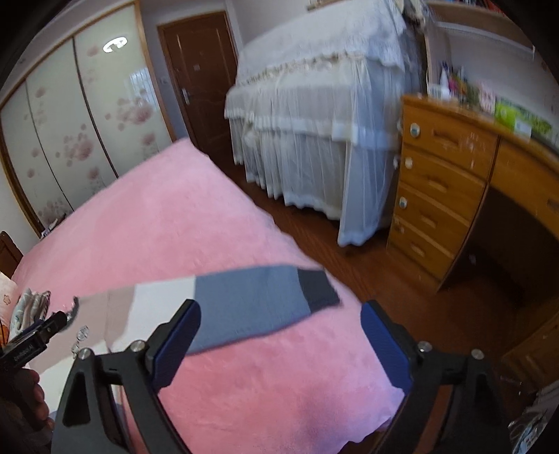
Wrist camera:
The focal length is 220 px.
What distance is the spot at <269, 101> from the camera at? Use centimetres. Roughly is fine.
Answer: Roughly 97 cm.
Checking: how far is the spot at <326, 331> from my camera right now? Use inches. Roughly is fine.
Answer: Roughly 10 in.
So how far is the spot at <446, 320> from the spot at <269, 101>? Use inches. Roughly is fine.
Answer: Roughly 54 in.
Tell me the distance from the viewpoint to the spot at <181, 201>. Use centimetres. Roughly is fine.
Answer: Roughly 57 cm.
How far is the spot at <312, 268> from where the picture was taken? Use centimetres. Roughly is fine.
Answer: Roughly 34 cm.
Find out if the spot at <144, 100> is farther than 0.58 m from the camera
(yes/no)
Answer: Yes.
